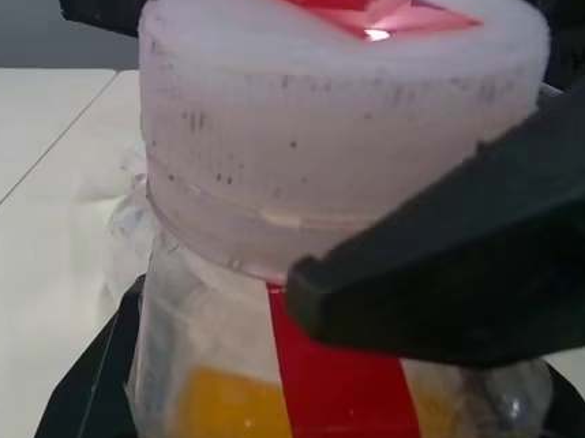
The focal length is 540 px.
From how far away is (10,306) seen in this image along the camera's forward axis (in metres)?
0.274

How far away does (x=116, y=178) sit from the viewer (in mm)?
392

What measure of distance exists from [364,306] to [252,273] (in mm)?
13

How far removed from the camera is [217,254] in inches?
2.35

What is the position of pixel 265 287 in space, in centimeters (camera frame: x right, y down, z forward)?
(-0.3, 0.8, 5.9)

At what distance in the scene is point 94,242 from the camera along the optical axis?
1.056ft

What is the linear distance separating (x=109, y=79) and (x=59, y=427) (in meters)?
0.577

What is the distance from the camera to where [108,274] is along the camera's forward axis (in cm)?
29.3

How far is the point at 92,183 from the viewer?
384 millimetres

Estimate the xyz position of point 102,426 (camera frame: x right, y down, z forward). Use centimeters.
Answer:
(-2.1, 2.3, 5.6)

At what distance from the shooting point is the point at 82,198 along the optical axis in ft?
1.204

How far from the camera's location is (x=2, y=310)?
271 mm

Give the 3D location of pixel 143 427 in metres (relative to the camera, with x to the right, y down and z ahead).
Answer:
(-0.017, 0.024, 0.059)

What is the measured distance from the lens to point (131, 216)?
0.336 meters
